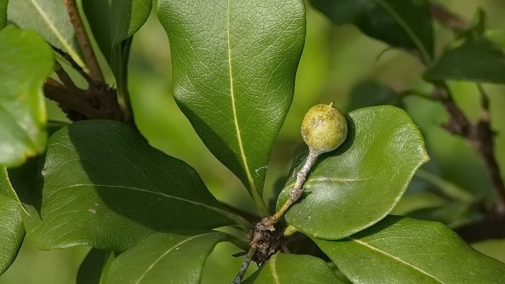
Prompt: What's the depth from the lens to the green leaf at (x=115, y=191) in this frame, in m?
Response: 0.246 metres.

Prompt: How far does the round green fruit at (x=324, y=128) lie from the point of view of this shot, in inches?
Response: 9.4 inches.

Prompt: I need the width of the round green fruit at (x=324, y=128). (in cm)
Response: 1.1 centimetres.

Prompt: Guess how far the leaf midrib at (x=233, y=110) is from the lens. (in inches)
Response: 10.0 inches.

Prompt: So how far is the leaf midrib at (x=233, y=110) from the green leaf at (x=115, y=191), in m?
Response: 0.036 metres.

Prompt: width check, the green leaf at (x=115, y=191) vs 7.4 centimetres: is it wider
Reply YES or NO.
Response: NO.

